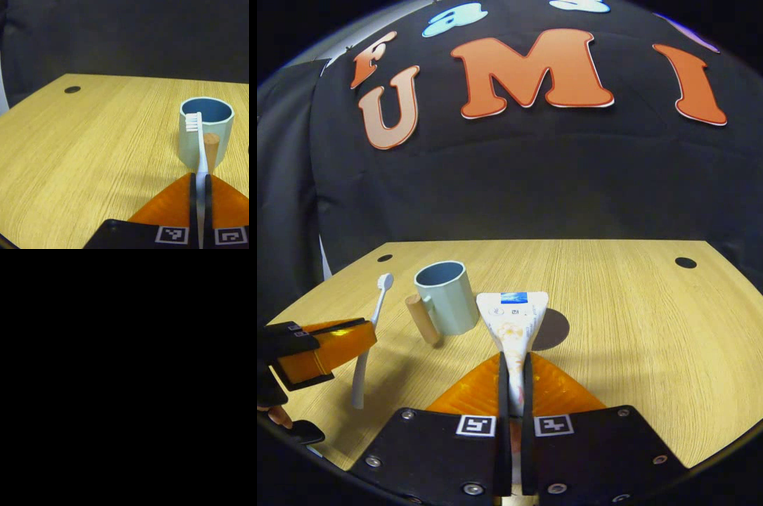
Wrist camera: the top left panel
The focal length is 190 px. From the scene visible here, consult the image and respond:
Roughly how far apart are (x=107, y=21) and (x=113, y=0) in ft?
0.255

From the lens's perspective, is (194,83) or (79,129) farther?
(194,83)

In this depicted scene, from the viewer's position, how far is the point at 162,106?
0.437 metres

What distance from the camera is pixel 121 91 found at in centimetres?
52.7

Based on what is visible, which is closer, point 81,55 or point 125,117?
point 125,117

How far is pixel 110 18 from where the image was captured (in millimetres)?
493

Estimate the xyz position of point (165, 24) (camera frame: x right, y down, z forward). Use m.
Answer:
(0.095, -0.313, 0.444)

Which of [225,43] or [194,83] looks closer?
[225,43]

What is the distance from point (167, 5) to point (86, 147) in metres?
0.443

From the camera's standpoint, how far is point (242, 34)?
37.5cm

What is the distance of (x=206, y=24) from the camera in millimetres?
396

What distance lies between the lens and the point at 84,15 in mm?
515

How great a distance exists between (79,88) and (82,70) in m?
0.139

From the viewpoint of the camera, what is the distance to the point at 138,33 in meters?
0.494

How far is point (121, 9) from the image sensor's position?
1.504ft

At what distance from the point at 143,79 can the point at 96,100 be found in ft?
0.616

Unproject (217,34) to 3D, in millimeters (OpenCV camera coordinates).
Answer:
(237, -280, 406)

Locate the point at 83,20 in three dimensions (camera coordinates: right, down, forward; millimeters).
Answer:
(-171, -365, 529)

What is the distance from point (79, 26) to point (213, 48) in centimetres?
45.2

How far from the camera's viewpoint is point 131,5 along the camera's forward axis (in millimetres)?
437

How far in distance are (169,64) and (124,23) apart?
20.3 cm
